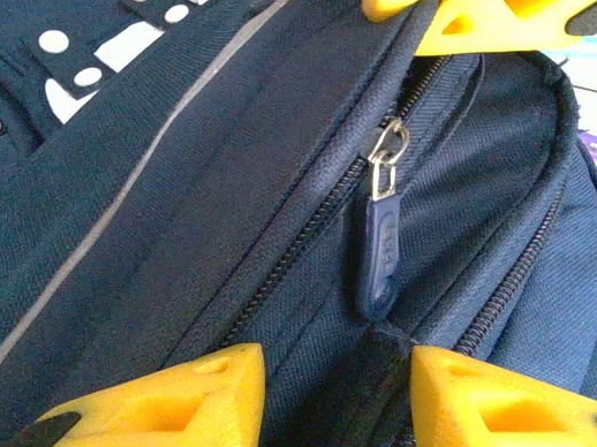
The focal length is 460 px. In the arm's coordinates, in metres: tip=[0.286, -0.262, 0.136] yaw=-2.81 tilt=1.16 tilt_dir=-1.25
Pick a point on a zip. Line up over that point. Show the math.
Zip: at (403, 441)
Spot straight below the gripper: (334, 375)
Error right in the image: about 0.013 m
Error up in the image: about -0.013 m
Image right, in the arm's axes = (cos(yaw), sin(yaw)) = (cos(-2.81), sin(-2.81)) = (-0.946, -0.326)
Image up, in the arm's axes = (-sin(yaw), cos(yaw)) = (0.326, -0.946)
Move = error right * image right + error up * image up = 0.013 * (-0.946, -0.326) + (-0.013) * (0.326, -0.946) = (-0.017, 0.008) m
Goal = tip + move = (0.286, -0.262) + (-0.017, 0.008) = (0.269, -0.254) m
Length of the move = sqrt((-0.017)^2 + 0.008^2) = 0.019 m
Lined up already (within 0.02 m)? 0.019 < 0.02, so yes
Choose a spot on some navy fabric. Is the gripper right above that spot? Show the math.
Navy fabric: at (296, 76)
Spot straight below the gripper: (334, 375)
Error right in the image: about -0.010 m
Error up in the image: about 0.055 m
Image right, in the arm's axes = (cos(yaw), sin(yaw)) = (cos(-2.81), sin(-2.81)) = (-0.946, -0.326)
Image up, in the arm's axes = (-sin(yaw), cos(yaw)) = (0.326, -0.946)
Move = error right * image right + error up * image up = -0.010 * (-0.946, -0.326) + 0.055 * (0.326, -0.946) = (0.027, -0.049) m
Goal = tip + move = (0.286, -0.262) + (0.027, -0.049) = (0.313, -0.311) m
Length of the move = sqrt(0.027^2 + (-0.049)^2) = 0.056 m
Lined up (within 0.02 m)? 0.056 >= 0.02, so no
